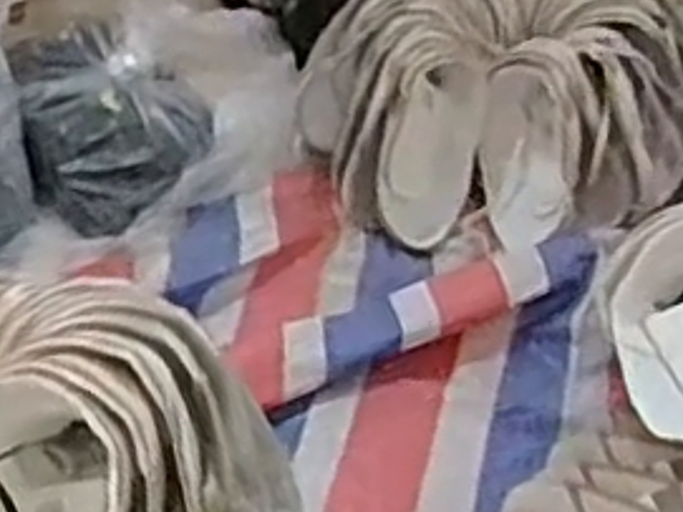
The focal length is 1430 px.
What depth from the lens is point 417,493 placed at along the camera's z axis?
1232mm

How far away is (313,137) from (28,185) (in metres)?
0.31

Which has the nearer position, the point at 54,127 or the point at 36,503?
the point at 36,503

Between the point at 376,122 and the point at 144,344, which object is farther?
the point at 376,122

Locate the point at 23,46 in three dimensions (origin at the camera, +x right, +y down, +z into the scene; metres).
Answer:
(-0.352, -0.231, 1.600)

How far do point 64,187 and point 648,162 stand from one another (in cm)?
59.9

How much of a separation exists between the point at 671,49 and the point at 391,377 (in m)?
0.55

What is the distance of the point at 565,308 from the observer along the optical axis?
136.2 cm

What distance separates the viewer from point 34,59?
158.5 centimetres

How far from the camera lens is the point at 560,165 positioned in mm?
1457

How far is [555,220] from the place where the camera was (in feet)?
4.83

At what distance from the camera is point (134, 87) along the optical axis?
151.2cm

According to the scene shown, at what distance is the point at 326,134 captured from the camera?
5.036ft

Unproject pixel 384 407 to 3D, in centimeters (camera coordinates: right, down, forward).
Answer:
(3.8, 13.4, 125.8)

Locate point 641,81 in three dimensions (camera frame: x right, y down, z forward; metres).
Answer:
(0.314, -0.181, 1.512)

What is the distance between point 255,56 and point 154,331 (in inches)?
35.67

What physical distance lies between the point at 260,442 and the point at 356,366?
1.004 feet

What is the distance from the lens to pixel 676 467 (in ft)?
3.61

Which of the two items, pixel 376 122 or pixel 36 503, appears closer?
pixel 36 503

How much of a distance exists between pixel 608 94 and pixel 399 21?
23.0 cm

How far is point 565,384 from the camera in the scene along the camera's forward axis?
4.382 feet
